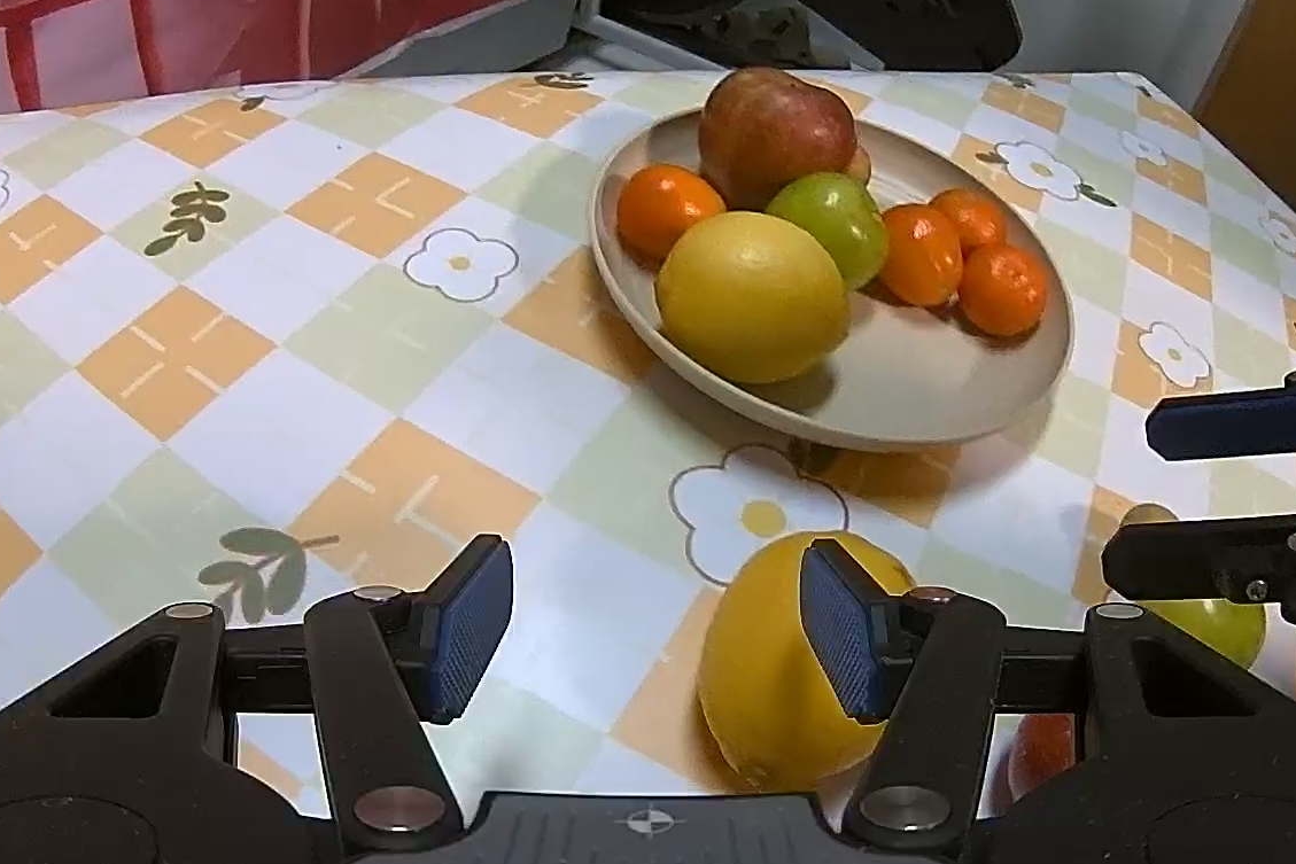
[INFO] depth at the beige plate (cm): 31
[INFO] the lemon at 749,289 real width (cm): 6
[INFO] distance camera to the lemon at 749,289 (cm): 26
